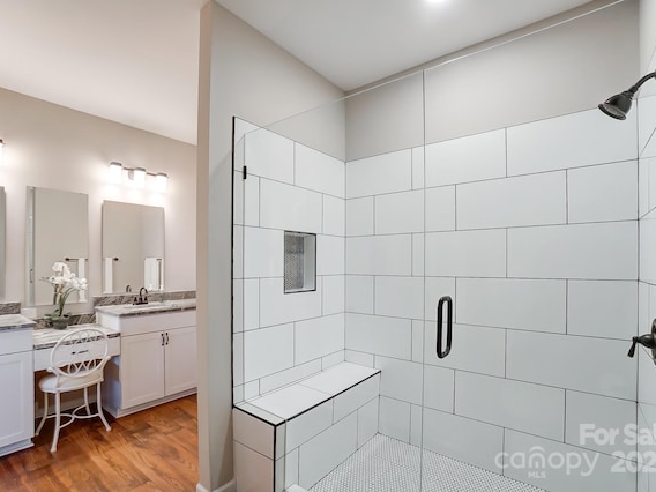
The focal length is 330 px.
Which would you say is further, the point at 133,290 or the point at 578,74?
the point at 133,290

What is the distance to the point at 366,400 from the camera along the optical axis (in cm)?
210

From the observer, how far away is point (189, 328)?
326 cm

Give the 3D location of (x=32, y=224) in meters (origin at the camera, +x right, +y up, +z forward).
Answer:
(-2.46, 0.18, 2.77)

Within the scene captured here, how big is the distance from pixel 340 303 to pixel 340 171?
0.95 m

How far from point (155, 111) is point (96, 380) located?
2.32 metres

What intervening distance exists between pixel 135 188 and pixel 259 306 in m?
2.41

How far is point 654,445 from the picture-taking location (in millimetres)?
1153

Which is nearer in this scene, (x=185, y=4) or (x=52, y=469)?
(x=185, y=4)

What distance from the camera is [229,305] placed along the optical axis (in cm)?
176

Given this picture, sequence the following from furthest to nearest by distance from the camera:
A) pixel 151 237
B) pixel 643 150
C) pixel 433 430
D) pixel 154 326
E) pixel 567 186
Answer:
pixel 151 237 > pixel 154 326 > pixel 433 430 > pixel 567 186 > pixel 643 150

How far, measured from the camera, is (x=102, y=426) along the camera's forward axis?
8.64 ft

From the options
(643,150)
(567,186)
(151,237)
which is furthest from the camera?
(151,237)

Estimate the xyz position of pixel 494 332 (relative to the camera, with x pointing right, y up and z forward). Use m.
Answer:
(0.92, -0.47, 1.82)

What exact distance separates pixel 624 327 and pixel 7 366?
11.8 feet

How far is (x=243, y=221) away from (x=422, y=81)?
1.39 meters

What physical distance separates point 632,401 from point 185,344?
3.25 metres

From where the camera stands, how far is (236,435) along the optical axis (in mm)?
1732

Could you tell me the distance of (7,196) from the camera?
2.64 meters

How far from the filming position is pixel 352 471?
1.85 m

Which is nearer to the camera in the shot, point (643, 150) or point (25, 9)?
point (643, 150)

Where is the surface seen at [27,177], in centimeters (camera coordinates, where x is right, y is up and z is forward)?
(-249, 57, 274)

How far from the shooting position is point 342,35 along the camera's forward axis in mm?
1950
